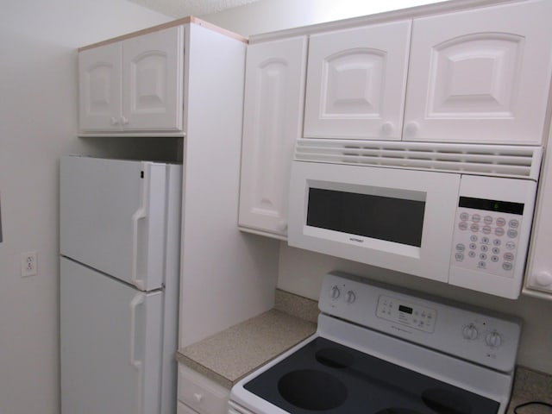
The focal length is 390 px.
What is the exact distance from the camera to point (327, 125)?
1.46 metres

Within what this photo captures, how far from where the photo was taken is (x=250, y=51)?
1.66 meters

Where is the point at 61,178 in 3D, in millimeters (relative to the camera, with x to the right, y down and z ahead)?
(-1046, -137, 1896)

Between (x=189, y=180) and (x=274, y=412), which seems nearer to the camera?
(x=274, y=412)

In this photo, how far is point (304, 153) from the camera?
4.87 ft

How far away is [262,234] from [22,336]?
1.33 m

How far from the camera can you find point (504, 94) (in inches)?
43.9

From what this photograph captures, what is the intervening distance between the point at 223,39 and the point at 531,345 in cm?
165

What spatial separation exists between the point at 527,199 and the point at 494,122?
244mm

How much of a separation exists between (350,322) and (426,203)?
29.4 inches

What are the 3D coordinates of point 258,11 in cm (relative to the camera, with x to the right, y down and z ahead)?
(-9, -101, 201)

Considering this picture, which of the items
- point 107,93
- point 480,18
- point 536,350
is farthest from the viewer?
point 107,93

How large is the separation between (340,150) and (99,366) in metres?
1.43

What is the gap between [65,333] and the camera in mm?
1954

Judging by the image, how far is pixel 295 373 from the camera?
149 centimetres

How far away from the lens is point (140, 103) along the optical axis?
5.41 feet

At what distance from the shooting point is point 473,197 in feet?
3.71

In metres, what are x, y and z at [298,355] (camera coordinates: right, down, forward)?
(0.09, 0.62, 1.61)

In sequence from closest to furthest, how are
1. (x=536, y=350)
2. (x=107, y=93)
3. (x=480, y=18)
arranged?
(x=480, y=18) → (x=536, y=350) → (x=107, y=93)

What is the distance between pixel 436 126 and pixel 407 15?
378 millimetres

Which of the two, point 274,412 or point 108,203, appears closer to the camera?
point 274,412

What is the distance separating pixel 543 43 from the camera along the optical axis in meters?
1.04
